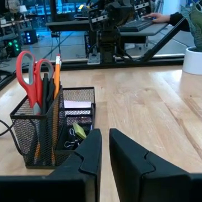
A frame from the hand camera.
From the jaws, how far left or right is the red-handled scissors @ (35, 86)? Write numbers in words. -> left nine centimetres
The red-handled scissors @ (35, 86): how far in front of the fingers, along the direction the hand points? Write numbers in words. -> nineteen centimetres
